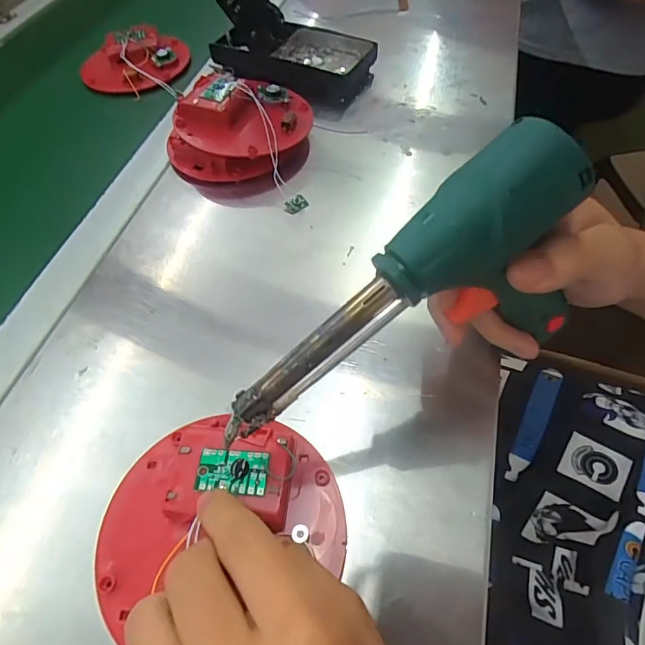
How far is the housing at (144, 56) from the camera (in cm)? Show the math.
Edges: (80, 76), (189, 48)
Real span ≈ 13.1 cm
Span in the image = √((189 - 80)² + (76 - 48)²) = 113 px
Focal length ≈ 450 px
Distance from the camera = focal length · real span / span in the image = 450 · 13.1 / 113 = 52.2 cm
